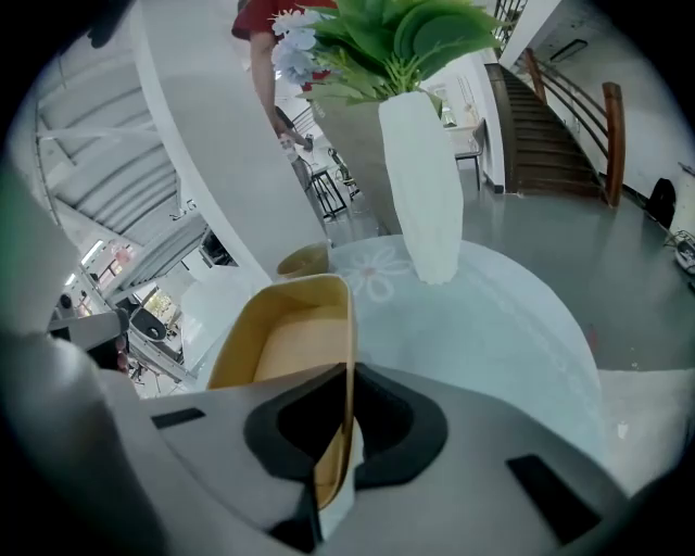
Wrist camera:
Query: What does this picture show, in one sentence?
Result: A gripper holds the rim of a tan open container at a round table with flowers and greenery in a vase, while a person and a wooden staircase are visible in the background.
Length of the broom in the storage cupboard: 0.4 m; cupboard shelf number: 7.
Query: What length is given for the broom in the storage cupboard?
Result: The broom's length is given as 0.4 m.
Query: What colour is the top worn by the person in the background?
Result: Red
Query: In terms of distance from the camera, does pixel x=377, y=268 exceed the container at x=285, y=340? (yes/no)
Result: yes
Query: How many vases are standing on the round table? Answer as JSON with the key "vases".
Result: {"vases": 1}
